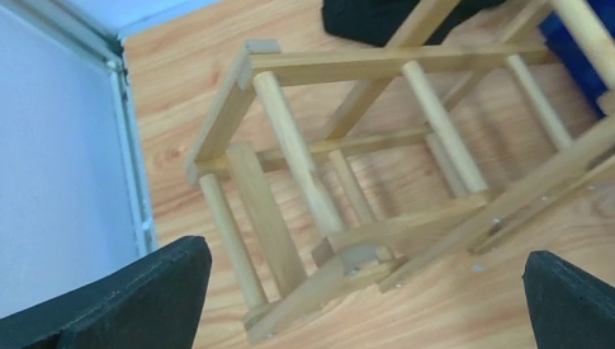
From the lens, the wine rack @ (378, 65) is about 12.5 in away.
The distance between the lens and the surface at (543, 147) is 18.1 in.
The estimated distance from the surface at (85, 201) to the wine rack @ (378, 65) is 13.9 in.
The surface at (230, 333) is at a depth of 20.1 in.
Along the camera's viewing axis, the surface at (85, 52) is 24.9 in out.
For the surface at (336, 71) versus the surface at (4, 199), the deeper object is the surface at (4, 199).
